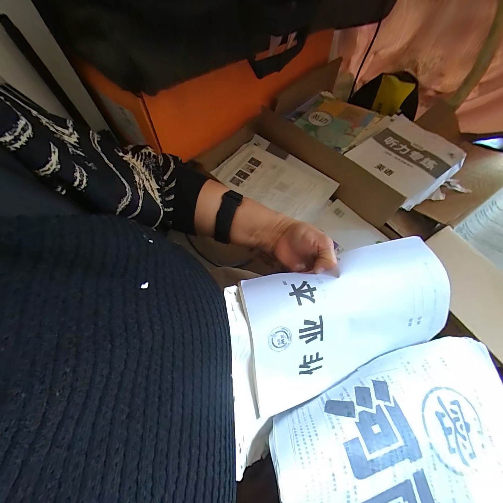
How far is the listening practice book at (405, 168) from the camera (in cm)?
70.3
